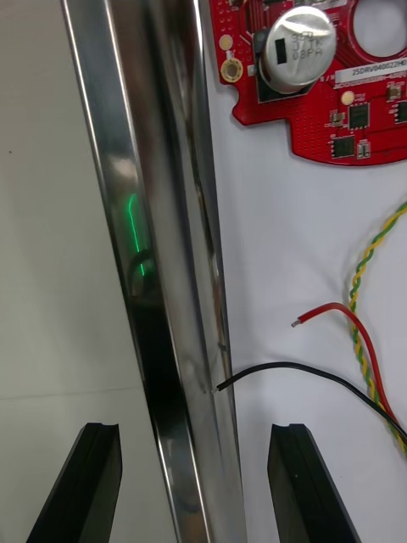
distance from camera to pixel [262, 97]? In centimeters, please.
It's 9.5 cm away.
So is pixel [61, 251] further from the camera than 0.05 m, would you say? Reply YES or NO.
YES
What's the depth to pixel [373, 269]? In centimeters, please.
10.8 cm or so.
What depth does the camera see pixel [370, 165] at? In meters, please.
About 0.100 m.
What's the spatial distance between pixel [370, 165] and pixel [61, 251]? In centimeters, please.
10.4 cm or so.
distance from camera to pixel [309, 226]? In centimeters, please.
Approximately 10.6 cm.
